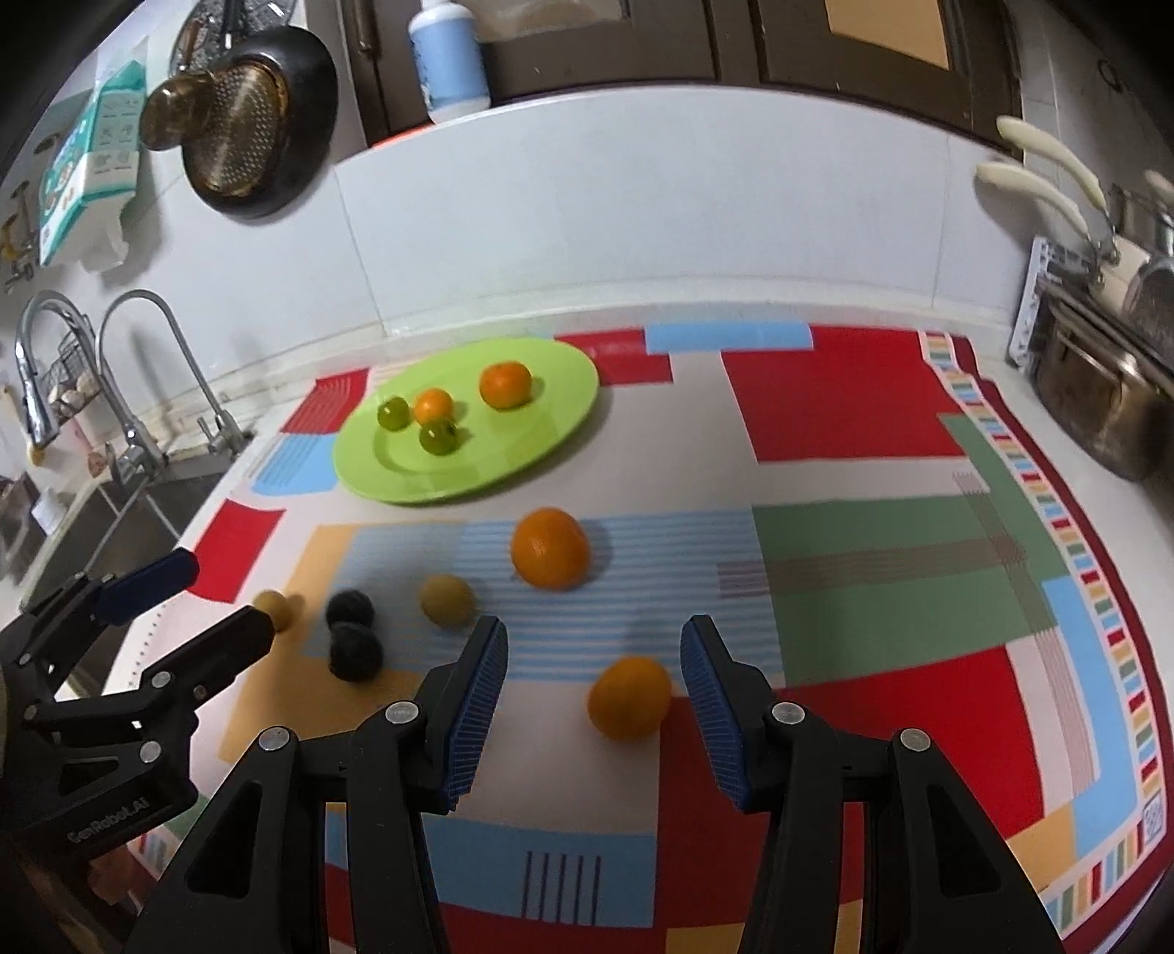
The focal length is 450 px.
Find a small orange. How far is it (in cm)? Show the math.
Position in the image: (548, 548)
Edges: (510, 548), (590, 548)
Size in the image = 590 - 510 = 80 px
Actual size ~ 3.9 cm
Distance from the camera = focal length * actual size / size in the image = 450 * 3.9 / 80 = 21.9 cm
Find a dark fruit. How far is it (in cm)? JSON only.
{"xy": [356, 654], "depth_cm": 18.6}
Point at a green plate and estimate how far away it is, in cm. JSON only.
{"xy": [381, 465], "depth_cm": 31.0}
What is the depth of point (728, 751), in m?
0.075
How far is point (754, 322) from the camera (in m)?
0.380
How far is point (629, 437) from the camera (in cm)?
31.1
